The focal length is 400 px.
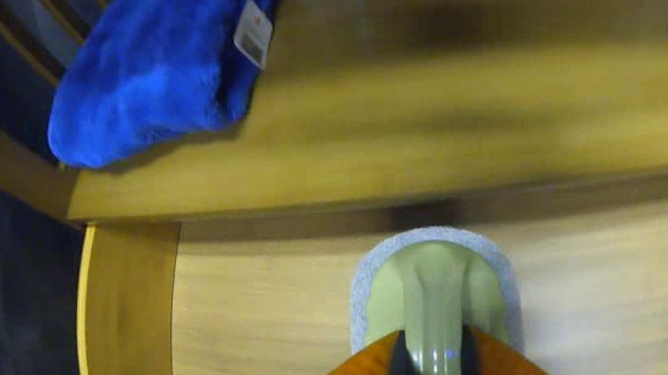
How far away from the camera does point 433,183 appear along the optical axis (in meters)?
0.19

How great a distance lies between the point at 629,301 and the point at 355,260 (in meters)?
0.22

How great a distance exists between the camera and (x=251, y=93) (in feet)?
0.85

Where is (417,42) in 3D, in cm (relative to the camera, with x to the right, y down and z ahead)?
(4.9, -10.6, 23.5)

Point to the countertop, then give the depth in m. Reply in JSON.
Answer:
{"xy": [496, 91], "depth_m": 0.197}

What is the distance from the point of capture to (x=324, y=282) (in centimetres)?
31.7

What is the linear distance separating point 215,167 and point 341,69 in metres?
0.11

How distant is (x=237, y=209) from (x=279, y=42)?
15.1 cm

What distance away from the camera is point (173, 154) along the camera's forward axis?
264 millimetres

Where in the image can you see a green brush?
[433,310]

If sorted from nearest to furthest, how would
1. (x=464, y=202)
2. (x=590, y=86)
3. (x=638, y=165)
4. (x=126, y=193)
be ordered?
(x=638, y=165) → (x=590, y=86) → (x=126, y=193) → (x=464, y=202)

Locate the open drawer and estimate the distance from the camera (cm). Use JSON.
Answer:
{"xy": [130, 310], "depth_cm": 30.5}

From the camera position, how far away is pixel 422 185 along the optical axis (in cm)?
18.9

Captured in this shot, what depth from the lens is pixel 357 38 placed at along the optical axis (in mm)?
255

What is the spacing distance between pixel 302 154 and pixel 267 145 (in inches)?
1.04

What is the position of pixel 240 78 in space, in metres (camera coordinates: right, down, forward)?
(-0.063, -0.078, 0.244)

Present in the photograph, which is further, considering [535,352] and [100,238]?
[100,238]

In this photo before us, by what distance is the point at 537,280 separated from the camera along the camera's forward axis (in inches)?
9.99

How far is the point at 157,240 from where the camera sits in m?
0.36

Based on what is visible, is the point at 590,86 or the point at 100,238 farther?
the point at 100,238
